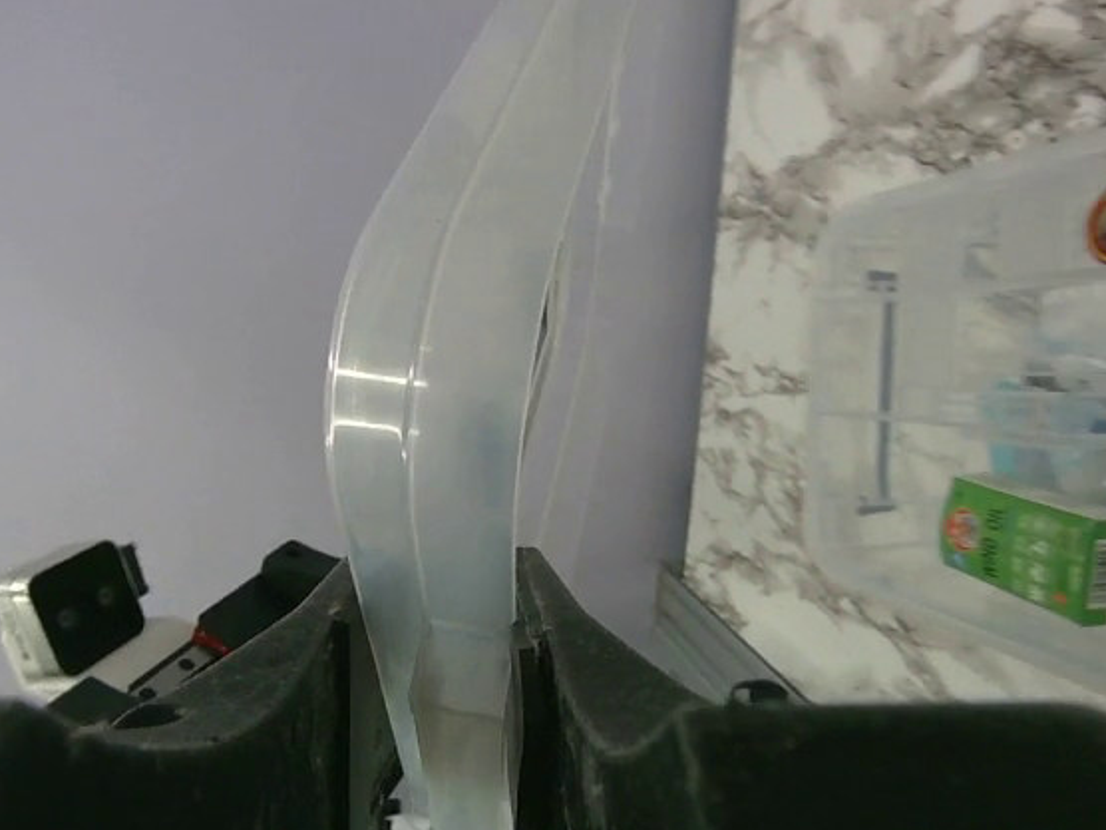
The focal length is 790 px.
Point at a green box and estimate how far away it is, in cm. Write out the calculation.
Position in the image: (1031, 550)
Endpoints: (1017, 596), (1046, 492)
Size in pixels = √((1046 − 1017)² + (596 − 492)²) = 108 px
Actual size ≈ 3.4 cm
Distance = focal length × actual size / size in pixels = 790 × 3.4 / 108 = 24.9 cm
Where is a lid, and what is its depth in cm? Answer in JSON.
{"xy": [438, 415], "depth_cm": 10.9}
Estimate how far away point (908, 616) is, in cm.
46.9
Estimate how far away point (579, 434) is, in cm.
74.4
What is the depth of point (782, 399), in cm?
58.9
